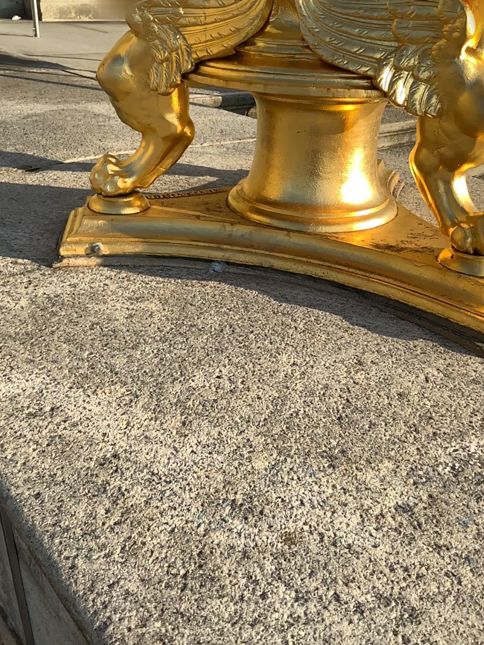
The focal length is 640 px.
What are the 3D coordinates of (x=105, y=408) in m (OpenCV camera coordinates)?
(-0.16, 0.10, 0.75)

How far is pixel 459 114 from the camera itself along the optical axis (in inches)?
33.4

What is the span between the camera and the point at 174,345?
87 centimetres

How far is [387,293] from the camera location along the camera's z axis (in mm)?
985

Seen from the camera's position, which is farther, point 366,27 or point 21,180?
point 21,180

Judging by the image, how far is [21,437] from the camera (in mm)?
704

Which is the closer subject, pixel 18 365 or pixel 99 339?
pixel 18 365

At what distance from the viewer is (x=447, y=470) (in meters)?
0.67

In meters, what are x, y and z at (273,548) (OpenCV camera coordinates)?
(0.03, 0.20, 0.57)

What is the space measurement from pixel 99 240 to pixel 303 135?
15.5 inches

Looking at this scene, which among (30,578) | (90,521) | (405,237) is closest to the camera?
(90,521)

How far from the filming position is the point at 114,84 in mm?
1040

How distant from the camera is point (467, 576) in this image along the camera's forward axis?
554 millimetres

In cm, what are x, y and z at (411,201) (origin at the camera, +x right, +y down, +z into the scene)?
(38, -27, 141)

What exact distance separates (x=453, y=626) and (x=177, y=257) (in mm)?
750

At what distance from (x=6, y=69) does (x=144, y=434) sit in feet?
8.74

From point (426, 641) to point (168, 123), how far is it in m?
0.86

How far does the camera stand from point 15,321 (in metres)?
0.93

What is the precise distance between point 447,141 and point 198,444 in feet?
1.79

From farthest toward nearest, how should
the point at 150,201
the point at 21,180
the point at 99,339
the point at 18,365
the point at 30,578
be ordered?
the point at 21,180 → the point at 30,578 → the point at 150,201 → the point at 99,339 → the point at 18,365

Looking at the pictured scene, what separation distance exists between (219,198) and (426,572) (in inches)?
31.5

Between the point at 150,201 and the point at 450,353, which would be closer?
the point at 450,353

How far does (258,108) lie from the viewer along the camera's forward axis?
3.66 ft
